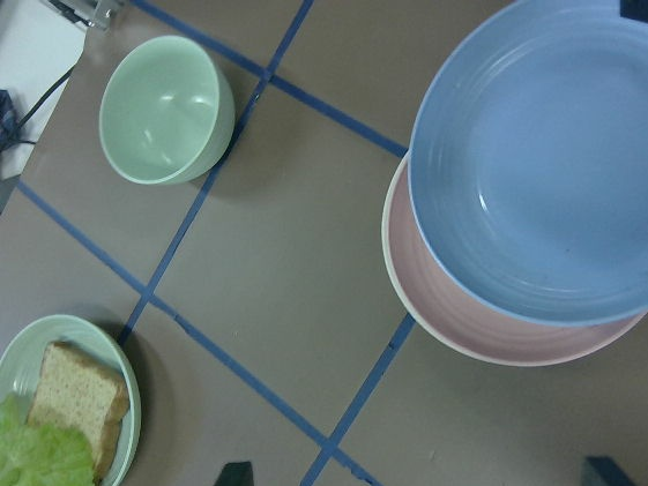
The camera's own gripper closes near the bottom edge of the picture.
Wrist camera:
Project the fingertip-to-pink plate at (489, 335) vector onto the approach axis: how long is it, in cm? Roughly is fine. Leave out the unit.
22
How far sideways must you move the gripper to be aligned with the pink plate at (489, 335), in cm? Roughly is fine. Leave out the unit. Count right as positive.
+7
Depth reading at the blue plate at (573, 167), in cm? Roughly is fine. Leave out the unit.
35
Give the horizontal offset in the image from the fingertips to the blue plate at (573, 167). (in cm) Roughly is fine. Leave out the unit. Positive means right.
+12
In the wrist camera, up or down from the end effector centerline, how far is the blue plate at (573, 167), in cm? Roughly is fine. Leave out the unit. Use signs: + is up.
+11
